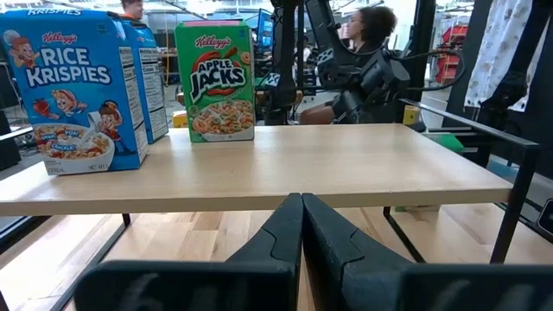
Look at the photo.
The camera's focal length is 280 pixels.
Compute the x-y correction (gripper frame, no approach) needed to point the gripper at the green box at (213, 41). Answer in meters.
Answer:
left: 0.074, then up: 0.069
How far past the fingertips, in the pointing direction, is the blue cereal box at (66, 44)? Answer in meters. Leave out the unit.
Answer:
0.120
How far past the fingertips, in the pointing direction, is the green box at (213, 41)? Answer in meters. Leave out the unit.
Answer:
0.199
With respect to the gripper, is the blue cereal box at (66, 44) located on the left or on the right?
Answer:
left
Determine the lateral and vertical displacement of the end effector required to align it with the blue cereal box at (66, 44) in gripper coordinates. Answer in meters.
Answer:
left: 0.165, then up: 0.064
